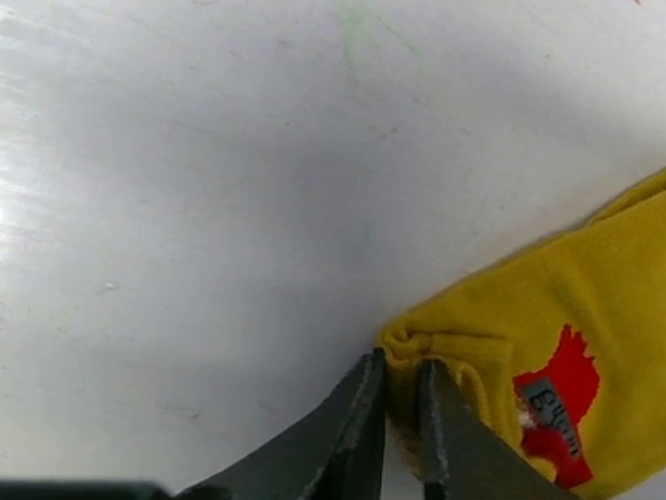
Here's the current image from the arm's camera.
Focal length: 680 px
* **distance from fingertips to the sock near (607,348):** 5.4 cm
